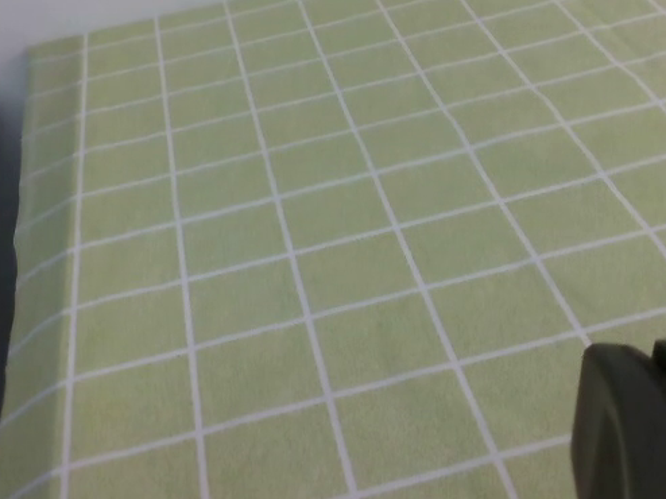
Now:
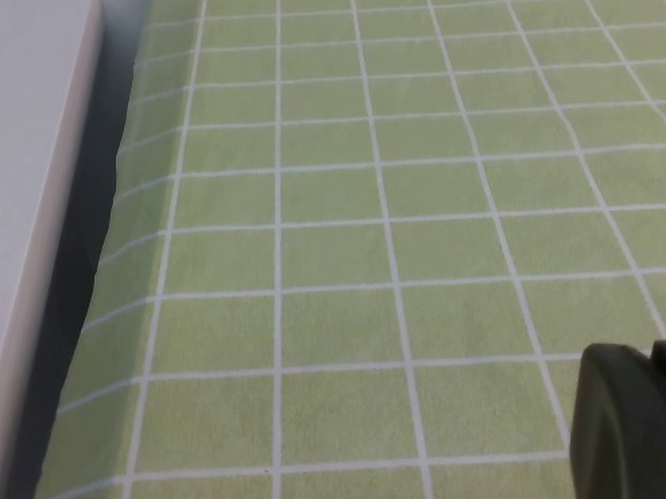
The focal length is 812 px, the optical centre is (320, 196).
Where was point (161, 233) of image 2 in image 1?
[65, 312]
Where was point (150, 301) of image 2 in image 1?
[61, 385]
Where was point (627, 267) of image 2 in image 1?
[527, 256]
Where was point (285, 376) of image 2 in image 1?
[207, 437]
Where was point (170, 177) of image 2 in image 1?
[69, 250]
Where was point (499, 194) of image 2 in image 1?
[398, 206]
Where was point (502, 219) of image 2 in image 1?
[403, 230]
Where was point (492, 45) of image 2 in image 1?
[374, 56]
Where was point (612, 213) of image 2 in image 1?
[507, 204]
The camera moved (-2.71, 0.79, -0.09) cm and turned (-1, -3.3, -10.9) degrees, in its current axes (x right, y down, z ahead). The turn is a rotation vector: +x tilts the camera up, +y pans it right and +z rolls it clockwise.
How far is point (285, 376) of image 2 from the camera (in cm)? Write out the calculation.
Match in image 1: (207, 437)
Lens distortion: small
With the camera's turn undone = (207, 437) rotated by (1, 3.3, 10.9) degrees = (213, 399)
Disparity in x = 213 - 285 = -72 px
Pixels from centre = 213 - 320 = -107 px
Depth = (focal length * move right - pixels from centre * move ahead) / disparity = (812 * (-2.71) - (-107) * (-0.09)) / (-72) = (-2200.52 - 9.63) / (-72) = -2210.15 / (-72) = 30.7 cm
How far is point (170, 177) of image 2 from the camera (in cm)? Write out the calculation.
Match in image 1: (69, 250)
Lens distortion: small
With the camera's turn undone = (69, 250) rotated by (1, 3.3, 10.9) degrees = (115, 192)
Disparity in x = 115 - 170 = -55 px
Pixels from centre = 115 - 320 = -205 px
Depth = (focal length * move right - pixels from centre * move ahead) / disparity = (812 * (-2.71) - (-205) * (-0.09)) / (-55) = (-2200.52 - 18.45) / (-55) = -2218.97 / (-55) = 40.3 cm
